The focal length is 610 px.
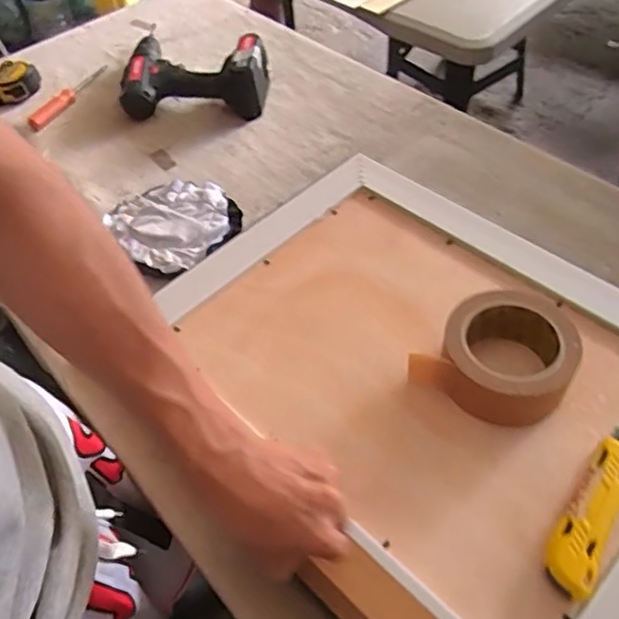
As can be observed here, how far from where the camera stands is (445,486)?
0.479 metres

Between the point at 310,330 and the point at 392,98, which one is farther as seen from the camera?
the point at 392,98

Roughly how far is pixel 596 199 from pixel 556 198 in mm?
44

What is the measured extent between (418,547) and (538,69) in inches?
86.12

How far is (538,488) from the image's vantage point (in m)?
0.462

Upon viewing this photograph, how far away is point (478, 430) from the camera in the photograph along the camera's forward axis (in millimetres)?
507

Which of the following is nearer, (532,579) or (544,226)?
(532,579)

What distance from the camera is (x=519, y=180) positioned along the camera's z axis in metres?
0.731

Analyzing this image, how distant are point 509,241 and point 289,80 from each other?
0.479 metres

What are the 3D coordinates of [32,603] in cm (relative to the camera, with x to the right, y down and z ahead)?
(-15.4, 16.4, 34.0)

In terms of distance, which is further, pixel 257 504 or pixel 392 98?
pixel 392 98

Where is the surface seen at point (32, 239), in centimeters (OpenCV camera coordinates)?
(-14.9, -3.8, 32.8)

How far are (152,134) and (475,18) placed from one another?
0.612 metres

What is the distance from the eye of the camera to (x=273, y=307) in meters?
0.609

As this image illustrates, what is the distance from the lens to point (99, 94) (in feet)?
3.100

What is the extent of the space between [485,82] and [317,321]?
5.447 ft

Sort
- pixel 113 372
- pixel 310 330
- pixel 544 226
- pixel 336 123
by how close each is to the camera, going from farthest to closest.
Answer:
pixel 336 123, pixel 544 226, pixel 310 330, pixel 113 372

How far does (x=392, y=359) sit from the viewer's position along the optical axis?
0.559 metres

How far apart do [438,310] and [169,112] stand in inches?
20.85

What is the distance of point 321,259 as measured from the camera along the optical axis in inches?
25.51

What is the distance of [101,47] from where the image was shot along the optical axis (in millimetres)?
1058

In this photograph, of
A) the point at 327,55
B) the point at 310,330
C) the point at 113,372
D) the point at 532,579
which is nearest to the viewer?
the point at 113,372

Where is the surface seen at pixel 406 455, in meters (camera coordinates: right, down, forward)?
(0.080, 0.120, 0.500)
